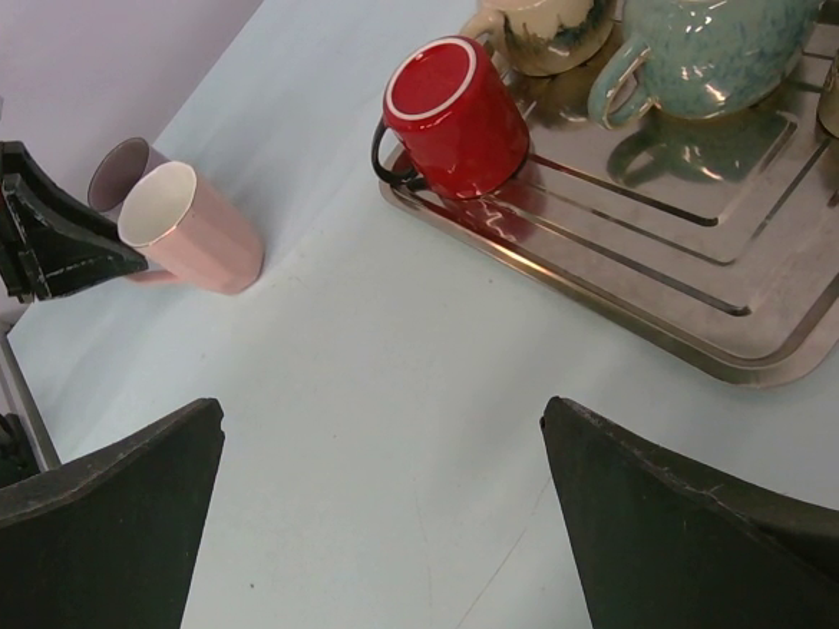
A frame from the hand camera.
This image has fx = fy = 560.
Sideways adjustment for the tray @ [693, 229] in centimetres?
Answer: right: 19.4 cm
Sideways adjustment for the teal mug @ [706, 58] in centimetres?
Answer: right: 18.5 cm
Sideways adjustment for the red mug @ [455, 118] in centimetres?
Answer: right: 4.8 cm
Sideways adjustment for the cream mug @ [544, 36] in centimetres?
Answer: right: 11.5 cm
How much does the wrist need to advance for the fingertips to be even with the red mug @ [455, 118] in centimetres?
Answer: about 27.6 cm
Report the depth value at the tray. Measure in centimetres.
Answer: about 34.9 cm
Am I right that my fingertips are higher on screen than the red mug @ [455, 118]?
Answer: no
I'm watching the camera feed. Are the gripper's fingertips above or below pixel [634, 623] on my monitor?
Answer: above
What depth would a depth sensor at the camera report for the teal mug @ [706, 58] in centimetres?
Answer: about 31.8 cm
